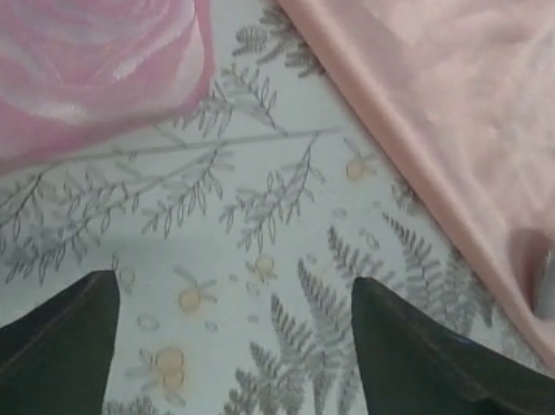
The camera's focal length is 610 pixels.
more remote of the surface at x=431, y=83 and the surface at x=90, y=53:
The surface at x=431, y=83
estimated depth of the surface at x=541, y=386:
8.4 centimeters
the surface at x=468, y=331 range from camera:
30.9 centimeters
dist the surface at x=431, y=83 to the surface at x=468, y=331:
12.6 centimeters
